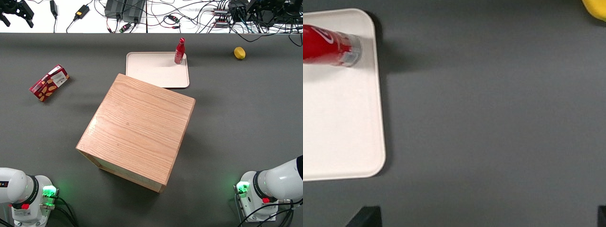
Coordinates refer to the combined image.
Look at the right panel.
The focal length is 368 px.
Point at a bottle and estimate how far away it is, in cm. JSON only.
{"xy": [305, 44], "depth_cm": 45.3}
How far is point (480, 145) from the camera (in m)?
0.574
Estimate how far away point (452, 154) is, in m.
0.577
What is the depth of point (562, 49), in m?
0.565
